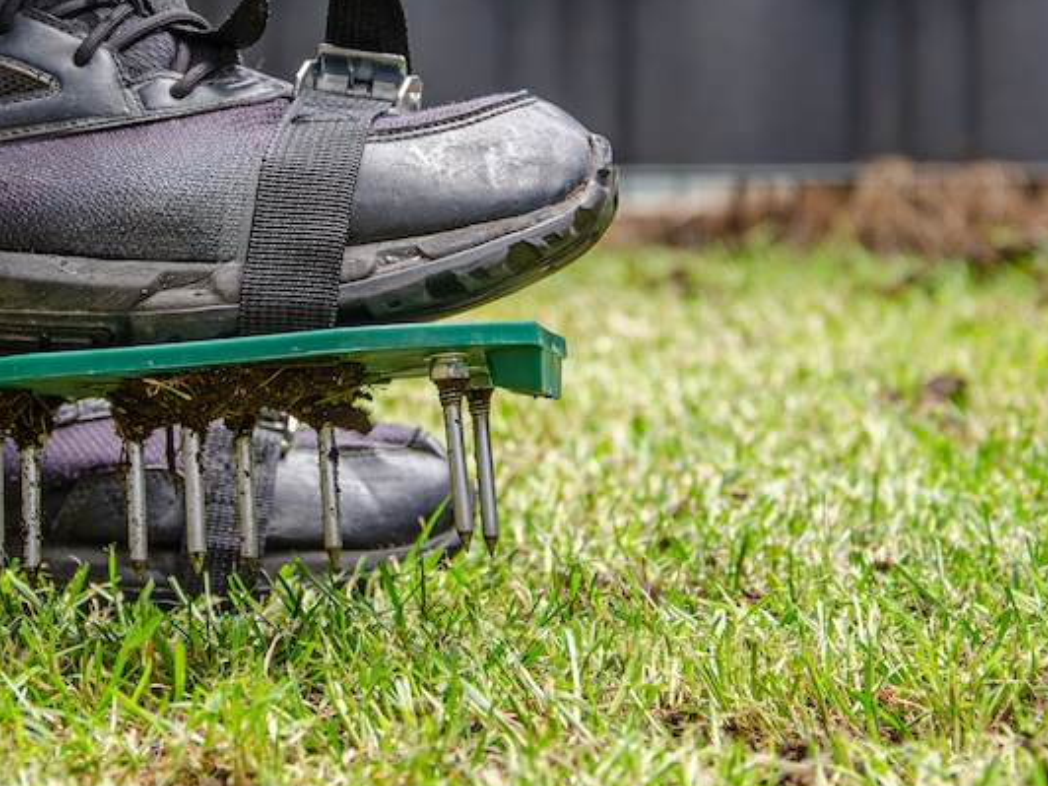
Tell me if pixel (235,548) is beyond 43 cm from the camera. yes
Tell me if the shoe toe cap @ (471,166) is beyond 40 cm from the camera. yes
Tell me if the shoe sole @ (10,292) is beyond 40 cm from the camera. yes
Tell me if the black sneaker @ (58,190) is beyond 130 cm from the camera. no
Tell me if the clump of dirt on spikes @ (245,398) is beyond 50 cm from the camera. yes
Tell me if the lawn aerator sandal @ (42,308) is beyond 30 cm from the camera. yes
